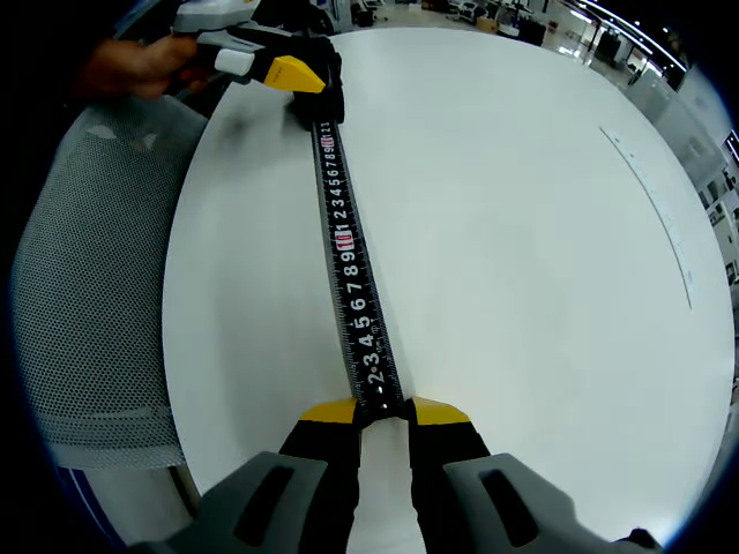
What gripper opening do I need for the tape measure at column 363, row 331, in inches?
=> 0.9 inches wide.
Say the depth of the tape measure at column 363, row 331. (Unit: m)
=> It's 0.128 metres away.
